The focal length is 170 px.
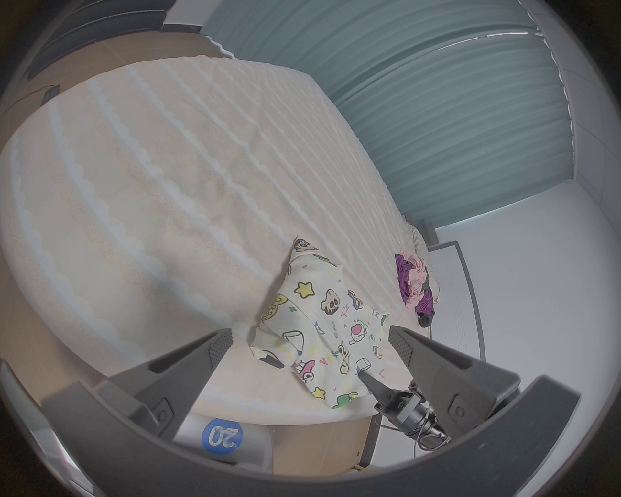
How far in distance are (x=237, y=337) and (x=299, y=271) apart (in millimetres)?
109

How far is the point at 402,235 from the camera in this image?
1.10m

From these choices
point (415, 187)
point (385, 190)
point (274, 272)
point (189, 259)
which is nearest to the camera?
point (189, 259)

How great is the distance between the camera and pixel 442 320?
1122 millimetres

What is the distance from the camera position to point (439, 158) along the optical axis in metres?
1.19

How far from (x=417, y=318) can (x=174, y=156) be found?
1.26m

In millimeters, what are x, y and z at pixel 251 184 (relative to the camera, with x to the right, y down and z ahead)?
(-93, -101, 249)

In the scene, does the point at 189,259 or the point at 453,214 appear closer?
the point at 189,259

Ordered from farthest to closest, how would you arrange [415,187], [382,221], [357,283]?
[415,187], [382,221], [357,283]

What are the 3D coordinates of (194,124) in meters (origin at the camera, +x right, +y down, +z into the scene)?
(-0.179, -0.194, 0.191)

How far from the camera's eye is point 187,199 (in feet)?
0.55

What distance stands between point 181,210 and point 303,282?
169mm

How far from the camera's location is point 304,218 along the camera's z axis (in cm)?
32.5

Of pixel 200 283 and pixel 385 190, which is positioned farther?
pixel 385 190

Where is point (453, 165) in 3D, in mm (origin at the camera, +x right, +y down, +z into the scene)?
(1364, -790, 1173)

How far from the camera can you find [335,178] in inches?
19.79

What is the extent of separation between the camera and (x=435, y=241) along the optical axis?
1639 mm

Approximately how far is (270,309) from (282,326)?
0.096 feet

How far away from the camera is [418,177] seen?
1.41 meters

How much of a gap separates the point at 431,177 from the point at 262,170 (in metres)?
1.78

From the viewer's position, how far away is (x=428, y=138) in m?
1.10

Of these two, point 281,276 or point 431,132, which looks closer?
point 281,276

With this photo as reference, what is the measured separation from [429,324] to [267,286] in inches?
41.80
